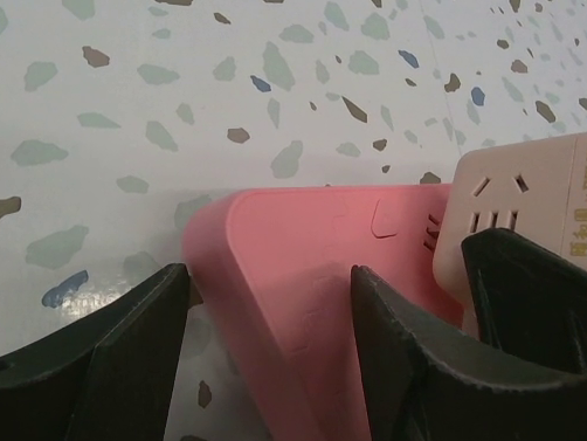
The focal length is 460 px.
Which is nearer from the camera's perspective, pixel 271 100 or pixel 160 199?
pixel 160 199

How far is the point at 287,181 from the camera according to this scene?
205 millimetres

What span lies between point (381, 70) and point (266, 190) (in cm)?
15.1

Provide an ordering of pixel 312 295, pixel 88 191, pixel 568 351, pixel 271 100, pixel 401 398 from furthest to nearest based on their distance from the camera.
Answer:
pixel 271 100, pixel 88 191, pixel 312 295, pixel 568 351, pixel 401 398

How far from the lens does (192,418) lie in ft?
0.522

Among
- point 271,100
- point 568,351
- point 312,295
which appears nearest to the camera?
point 568,351

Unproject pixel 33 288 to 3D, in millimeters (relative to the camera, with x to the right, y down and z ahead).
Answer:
(-85, 22, 148)

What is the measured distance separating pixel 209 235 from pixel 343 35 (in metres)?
0.168

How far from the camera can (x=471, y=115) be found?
28.3 centimetres

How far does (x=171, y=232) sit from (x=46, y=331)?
53mm

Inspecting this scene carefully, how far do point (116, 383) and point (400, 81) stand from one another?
0.228 metres

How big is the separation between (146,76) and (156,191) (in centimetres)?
5.1

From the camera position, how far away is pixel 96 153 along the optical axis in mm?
170

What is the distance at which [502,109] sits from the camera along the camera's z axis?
0.301m

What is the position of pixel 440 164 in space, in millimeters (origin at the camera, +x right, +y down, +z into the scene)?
(83, -32, 256)

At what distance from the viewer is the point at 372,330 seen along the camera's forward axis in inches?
4.54

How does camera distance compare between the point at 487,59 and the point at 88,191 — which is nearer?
the point at 88,191

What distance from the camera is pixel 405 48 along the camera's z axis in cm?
27.3

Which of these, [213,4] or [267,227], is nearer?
[267,227]

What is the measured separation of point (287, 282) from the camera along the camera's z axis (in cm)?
13.3

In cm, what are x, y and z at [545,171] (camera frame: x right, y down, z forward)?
(7.9, -1.5, 14.1)

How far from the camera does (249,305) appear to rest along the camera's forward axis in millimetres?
126

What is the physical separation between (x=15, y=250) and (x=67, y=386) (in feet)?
0.329
